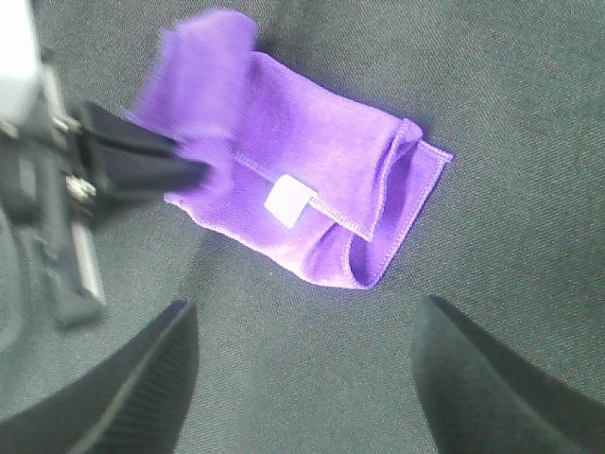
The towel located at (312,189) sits 11.6in from the camera.
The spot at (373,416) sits 11.7in from the camera.
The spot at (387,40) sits 12.3in from the camera.
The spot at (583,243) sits 10.6in from the camera.
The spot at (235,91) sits 12.0in from the camera.
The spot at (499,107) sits 11.4in from the camera.
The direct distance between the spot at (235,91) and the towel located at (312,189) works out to 3.2in.
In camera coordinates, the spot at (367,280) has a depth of 11.6in.
